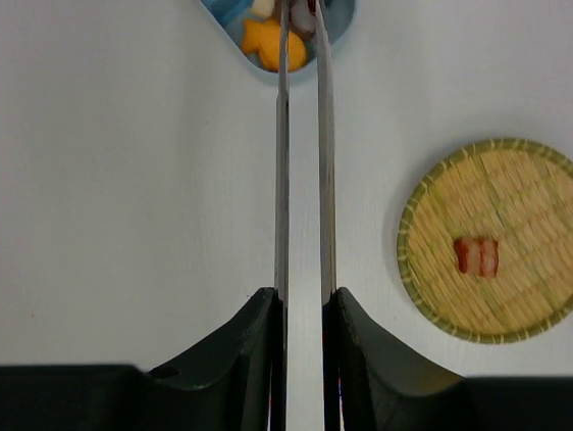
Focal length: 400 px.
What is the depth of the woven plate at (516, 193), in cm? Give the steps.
Physical size: about 17.6 cm
Opposite edges: (500, 139), (500, 342)
Size in the image = 342 - 139 = 203 px
Depth = focal length * physical size / size in the image = 400 * 17.6 / 203 = 34.7 cm
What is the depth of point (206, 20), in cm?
34.0
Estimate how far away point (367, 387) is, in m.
0.068
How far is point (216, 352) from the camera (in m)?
0.087
